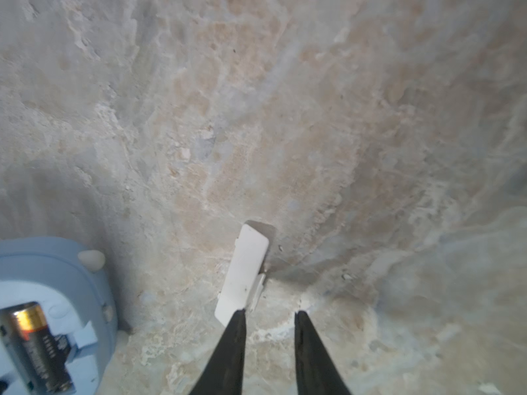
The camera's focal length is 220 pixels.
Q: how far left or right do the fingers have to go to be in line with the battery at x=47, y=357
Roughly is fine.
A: Left 12 cm.
